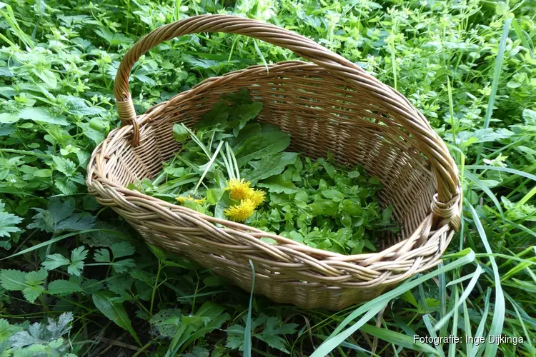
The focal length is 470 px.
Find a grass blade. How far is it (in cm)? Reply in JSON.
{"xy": [494, 79], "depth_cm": 74.0}
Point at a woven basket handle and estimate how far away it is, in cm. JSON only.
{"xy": [325, 60], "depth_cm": 57.1}
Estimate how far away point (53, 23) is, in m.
0.908
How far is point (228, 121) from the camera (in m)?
0.824
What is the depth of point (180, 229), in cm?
54.1
